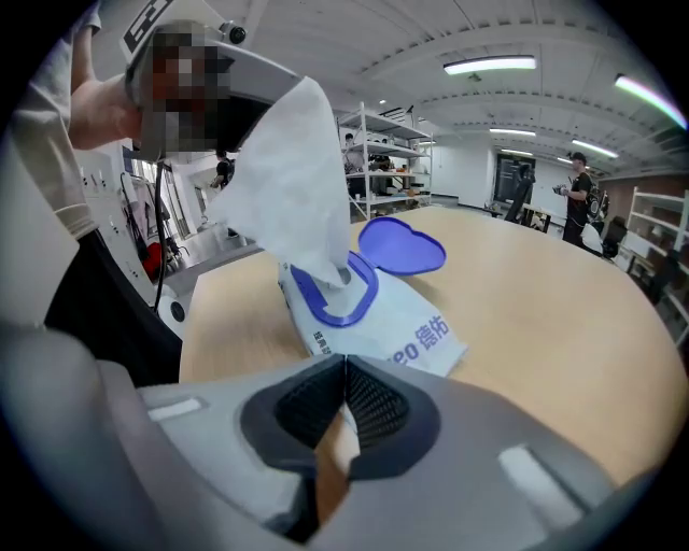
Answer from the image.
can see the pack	yes
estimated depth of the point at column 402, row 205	337.2 cm
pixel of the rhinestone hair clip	rhinestone hair clip not found
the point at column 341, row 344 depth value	12.1 cm
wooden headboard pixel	wooden headboard not found
